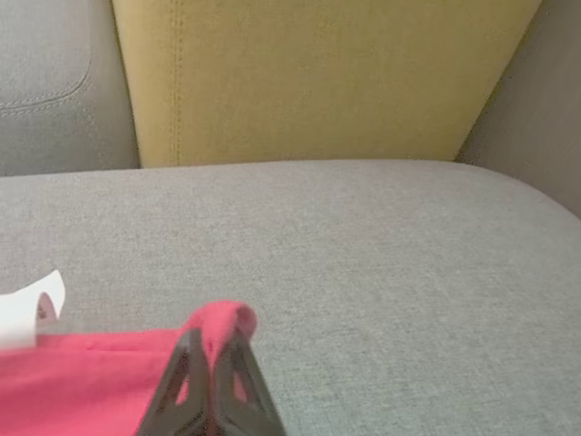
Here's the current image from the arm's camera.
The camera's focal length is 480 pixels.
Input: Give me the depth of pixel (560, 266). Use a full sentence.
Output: From the lens, pixel (560, 266) is about 11.7 inches away.
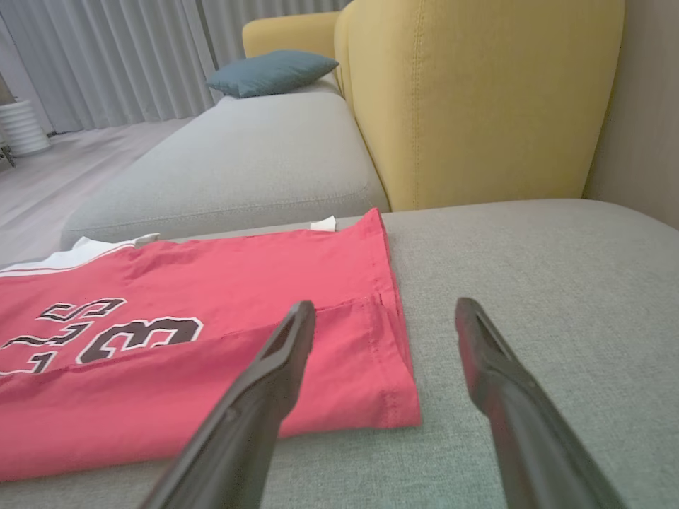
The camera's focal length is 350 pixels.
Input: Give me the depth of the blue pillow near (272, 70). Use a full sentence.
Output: From the lens, the blue pillow near (272, 70) is about 61.0 inches away.
